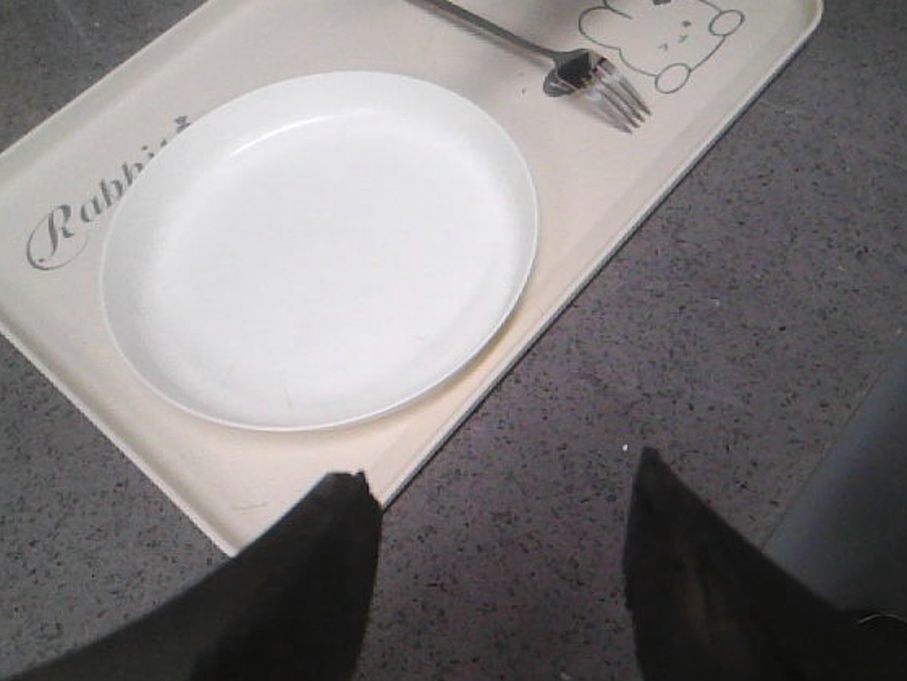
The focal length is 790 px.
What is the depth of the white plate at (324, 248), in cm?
33.5
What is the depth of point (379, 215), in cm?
35.6
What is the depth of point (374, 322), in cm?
32.9
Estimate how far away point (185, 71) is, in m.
0.418
